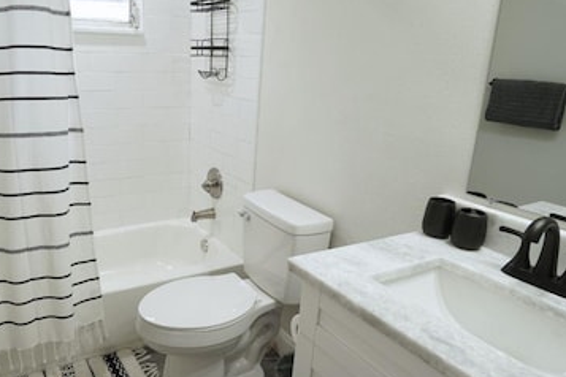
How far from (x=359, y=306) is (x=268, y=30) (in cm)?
147

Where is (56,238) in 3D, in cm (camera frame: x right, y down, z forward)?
(-95, 21, 179)

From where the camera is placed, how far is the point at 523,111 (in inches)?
51.9

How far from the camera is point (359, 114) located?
67.8 inches

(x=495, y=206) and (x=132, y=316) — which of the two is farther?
(x=132, y=316)

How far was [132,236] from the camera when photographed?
2818 millimetres

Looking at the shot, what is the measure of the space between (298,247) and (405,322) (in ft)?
2.78

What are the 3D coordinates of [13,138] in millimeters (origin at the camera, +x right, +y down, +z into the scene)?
(-1029, -191, 1624)

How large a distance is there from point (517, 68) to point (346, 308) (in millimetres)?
779

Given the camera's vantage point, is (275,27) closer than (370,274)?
No

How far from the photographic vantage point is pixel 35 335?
6.07 feet

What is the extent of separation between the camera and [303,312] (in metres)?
1.26

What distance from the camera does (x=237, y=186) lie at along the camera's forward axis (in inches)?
98.2

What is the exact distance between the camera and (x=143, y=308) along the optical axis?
1.76m

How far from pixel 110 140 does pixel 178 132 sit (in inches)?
17.6

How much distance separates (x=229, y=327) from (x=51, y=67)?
3.95 ft

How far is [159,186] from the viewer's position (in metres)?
2.96

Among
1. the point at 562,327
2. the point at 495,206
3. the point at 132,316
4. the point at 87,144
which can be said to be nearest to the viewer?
the point at 562,327

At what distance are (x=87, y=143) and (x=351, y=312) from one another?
6.92 feet

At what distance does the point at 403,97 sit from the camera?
1559mm

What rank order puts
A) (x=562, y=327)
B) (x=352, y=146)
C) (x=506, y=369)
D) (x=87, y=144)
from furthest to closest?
(x=87, y=144)
(x=352, y=146)
(x=562, y=327)
(x=506, y=369)

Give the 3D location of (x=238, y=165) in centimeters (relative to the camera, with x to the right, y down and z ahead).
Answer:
(-25, -12, 246)

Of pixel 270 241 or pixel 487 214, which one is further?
pixel 270 241
